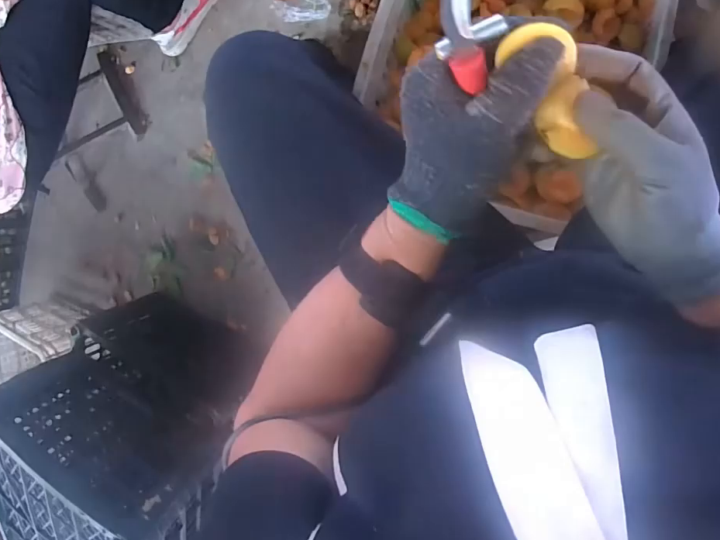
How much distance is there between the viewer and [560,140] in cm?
23.0

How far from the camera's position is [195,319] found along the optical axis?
958mm

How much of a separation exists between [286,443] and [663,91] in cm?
30.5

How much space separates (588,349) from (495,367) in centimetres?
5.0

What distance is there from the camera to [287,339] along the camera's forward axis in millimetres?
319

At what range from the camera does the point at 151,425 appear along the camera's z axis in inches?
25.31

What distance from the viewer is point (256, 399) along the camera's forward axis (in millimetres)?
318

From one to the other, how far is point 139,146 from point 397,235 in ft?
2.795

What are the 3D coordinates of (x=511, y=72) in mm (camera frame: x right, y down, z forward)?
(68, -94, 204)

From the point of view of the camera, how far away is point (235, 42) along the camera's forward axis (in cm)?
38.4

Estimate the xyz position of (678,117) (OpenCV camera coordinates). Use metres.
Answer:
(0.161, -0.080, 0.197)

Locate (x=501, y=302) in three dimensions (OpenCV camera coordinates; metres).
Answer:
(0.093, 0.022, 0.305)

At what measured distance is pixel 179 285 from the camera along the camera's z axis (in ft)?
3.145

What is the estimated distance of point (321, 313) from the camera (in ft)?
0.997

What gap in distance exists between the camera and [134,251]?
3.156 ft
